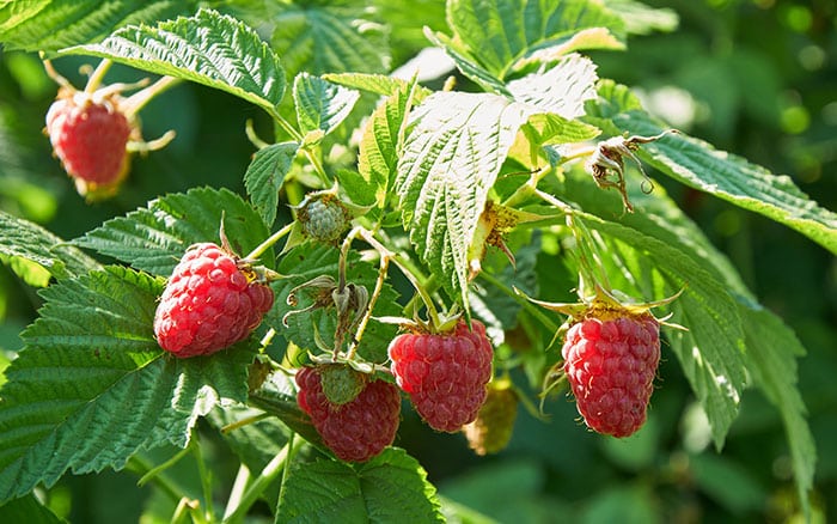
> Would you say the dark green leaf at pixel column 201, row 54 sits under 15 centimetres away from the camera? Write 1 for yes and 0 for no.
0
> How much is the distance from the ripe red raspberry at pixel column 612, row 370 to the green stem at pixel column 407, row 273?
Looks like 4.0 centimetres.
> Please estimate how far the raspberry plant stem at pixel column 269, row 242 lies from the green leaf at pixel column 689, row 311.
It's about 9.1 centimetres.
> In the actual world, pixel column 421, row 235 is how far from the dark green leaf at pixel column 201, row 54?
roughly 6.3 centimetres
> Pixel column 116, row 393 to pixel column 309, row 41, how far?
About 11.6 centimetres, straight-line.
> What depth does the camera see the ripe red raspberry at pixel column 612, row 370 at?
Somewhere near 33.0 centimetres.
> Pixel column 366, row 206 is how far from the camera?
Somewhere near 34.0 centimetres.
